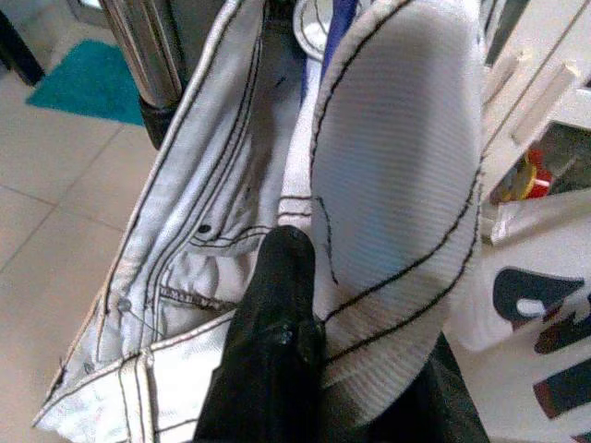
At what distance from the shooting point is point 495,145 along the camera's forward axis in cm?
61.7

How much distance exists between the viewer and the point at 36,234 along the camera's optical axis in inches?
36.04

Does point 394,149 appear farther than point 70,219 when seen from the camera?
No

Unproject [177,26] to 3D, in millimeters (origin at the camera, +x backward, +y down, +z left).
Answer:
(-162, -83, 51)

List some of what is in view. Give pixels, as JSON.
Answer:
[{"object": "white cloth", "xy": [398, 185]}]

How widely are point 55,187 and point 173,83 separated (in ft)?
3.256

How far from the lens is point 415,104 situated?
0.231 feet

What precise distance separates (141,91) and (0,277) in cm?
96.2

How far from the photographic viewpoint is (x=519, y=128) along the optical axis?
1.893ft

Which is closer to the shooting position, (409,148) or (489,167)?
(409,148)

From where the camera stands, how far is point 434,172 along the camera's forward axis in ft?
0.230

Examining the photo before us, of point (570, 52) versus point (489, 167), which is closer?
point (570, 52)

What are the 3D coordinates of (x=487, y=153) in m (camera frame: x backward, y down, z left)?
(-0.641, -0.109, -0.332)

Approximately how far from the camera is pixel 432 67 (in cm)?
6.9

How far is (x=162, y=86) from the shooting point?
159 mm

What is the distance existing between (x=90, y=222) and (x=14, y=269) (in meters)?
0.195

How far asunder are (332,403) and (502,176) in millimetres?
739

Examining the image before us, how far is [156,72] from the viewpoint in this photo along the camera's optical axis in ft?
0.512
